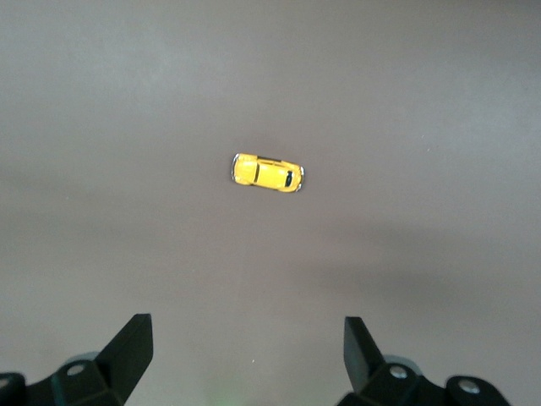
What's the minimum gripper opening that fits around the yellow beetle car? Tell me briefly.
Side to side, the width of the yellow beetle car is about 4.4 cm.
